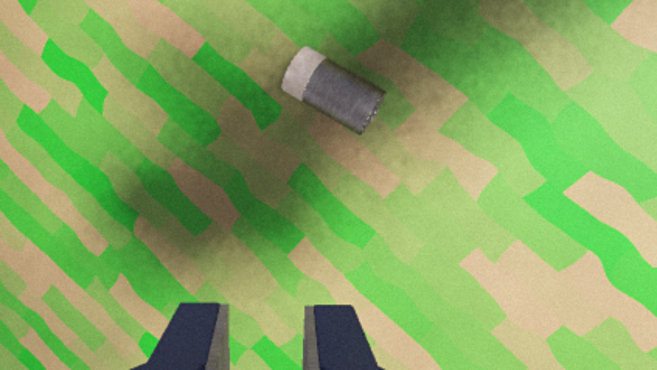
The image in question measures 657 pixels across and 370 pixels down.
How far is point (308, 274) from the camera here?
1.325 ft

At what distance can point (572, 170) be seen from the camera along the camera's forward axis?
33.8 cm

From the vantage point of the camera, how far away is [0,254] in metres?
0.48

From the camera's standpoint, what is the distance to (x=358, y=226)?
384mm

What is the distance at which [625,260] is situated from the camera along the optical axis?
34.3cm

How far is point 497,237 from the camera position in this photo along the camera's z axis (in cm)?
36.0

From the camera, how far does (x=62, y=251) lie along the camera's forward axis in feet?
1.52

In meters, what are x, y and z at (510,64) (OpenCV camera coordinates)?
(0.112, -0.074, 0.332)

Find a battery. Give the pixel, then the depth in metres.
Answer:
[333,90], 0.330 metres

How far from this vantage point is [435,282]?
0.38m

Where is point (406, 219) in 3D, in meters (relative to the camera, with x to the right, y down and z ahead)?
(0.054, 0.024, 0.373)
